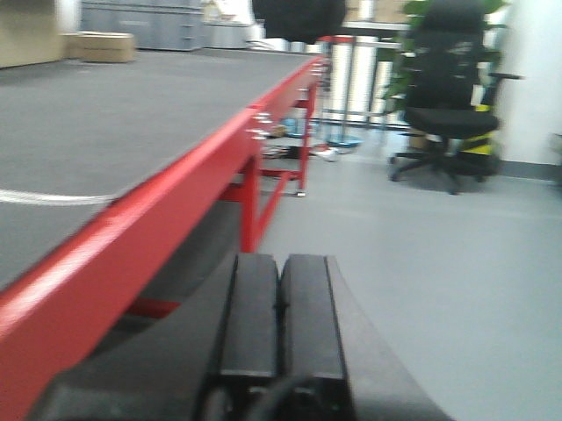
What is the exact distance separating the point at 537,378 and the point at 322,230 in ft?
3.488

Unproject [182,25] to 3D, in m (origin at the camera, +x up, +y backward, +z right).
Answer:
(0.872, -2.295, -0.465)

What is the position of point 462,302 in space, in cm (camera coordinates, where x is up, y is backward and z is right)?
(-42.6, -167.1, 73.3)

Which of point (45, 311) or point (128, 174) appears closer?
point (45, 311)

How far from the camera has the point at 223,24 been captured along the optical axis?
2.563 meters

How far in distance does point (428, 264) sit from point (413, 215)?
488 mm

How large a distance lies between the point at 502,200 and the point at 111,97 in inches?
94.04

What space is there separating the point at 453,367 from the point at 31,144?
4.350 feet

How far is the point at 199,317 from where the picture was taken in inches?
3.59

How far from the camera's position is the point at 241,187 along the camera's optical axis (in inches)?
46.61

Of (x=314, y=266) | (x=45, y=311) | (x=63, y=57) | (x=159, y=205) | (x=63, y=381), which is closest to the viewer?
(x=63, y=381)

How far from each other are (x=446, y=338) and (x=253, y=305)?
5.210ft

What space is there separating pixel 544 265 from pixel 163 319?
2248 millimetres

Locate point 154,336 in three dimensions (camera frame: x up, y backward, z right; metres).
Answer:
(-0.027, -0.081, -0.022)

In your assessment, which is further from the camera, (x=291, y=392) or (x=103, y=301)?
(x=103, y=301)

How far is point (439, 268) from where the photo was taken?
187.7cm

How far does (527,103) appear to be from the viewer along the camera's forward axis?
2768 millimetres

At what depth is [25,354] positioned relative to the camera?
296 millimetres

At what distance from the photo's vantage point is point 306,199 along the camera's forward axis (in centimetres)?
249.1

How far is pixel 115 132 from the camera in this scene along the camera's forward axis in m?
0.757

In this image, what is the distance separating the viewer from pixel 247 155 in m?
1.015

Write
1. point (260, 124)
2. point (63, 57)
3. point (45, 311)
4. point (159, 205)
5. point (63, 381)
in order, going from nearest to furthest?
point (63, 381) < point (45, 311) < point (159, 205) < point (260, 124) < point (63, 57)

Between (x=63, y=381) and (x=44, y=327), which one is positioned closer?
(x=63, y=381)
